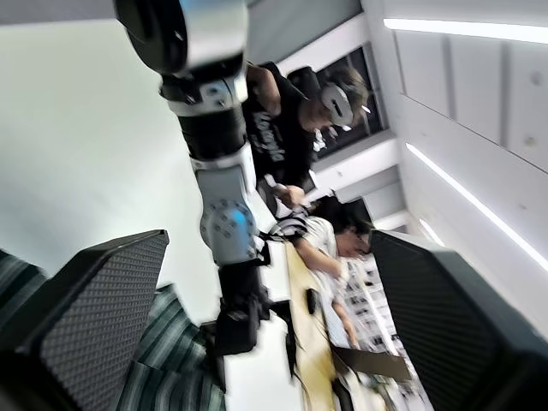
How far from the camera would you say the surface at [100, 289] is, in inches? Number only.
2.5
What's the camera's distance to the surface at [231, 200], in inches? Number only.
9.8
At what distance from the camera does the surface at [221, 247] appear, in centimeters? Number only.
24.5
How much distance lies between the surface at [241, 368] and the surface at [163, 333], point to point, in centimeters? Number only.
15.6
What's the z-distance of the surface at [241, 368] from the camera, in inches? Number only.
14.9
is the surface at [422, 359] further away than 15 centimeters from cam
Nope.
